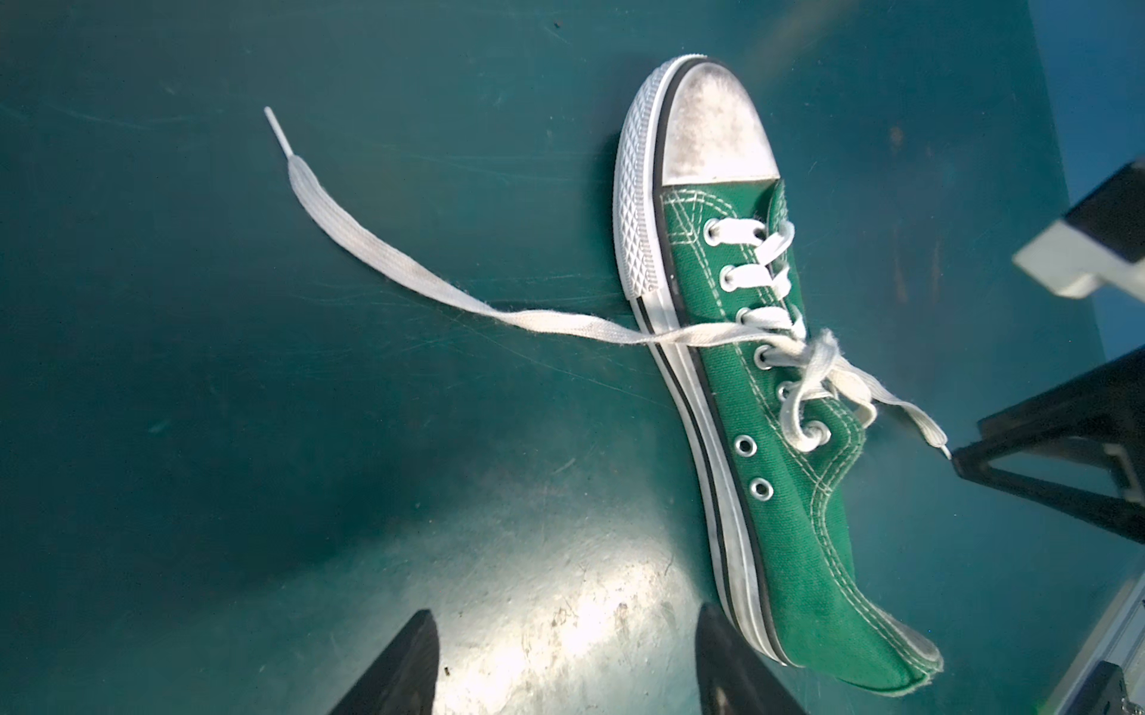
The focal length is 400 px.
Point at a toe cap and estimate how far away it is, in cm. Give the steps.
Location: (713, 136)
Edges: (715, 63), (720, 182)
Apparent span = √((720 - 715)² + (182 - 63)²) = 119 px
Physical span ≈ 4.7 cm
Depth = focal length · physical span / apparent span = 400 · 4.7 / 119 = 15.8 cm
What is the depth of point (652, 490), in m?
0.18
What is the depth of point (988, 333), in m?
0.32
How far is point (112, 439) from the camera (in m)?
0.11
